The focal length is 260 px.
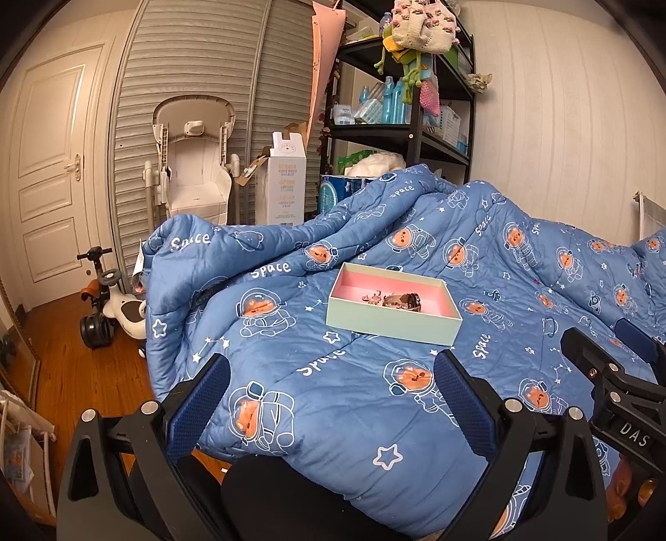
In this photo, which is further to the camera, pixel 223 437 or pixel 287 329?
pixel 287 329

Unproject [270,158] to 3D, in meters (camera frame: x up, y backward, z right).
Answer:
(0.344, -0.653, -0.176)

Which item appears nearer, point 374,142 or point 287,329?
point 287,329

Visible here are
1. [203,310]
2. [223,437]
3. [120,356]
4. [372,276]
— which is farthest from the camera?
[120,356]

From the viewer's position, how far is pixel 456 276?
559mm

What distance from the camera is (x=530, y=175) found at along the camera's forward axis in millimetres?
1060

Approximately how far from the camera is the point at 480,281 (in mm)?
552

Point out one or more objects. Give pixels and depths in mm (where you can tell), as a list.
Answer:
- tall white carton [285, 183]: 705 mm
- ride-on toy [108, 299]
- blue space-print quilt [374, 395]: 253 mm
- white door [45, 166]
- white high chair [195, 174]: 1198 mm
- wooden floor [74, 366]

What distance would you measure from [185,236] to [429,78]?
92.9 centimetres

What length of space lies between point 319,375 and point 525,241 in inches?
24.79

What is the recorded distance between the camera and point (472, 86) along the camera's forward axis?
3.255 feet

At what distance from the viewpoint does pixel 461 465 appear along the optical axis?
166 millimetres

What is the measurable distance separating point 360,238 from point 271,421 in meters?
0.428

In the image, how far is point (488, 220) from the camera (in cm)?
56.5

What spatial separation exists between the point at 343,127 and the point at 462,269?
2.711ft

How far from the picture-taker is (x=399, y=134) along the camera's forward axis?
0.826 meters

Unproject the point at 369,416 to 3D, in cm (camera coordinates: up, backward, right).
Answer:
(-13.4, -22.5, 3.6)

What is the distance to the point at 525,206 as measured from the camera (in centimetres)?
114.6
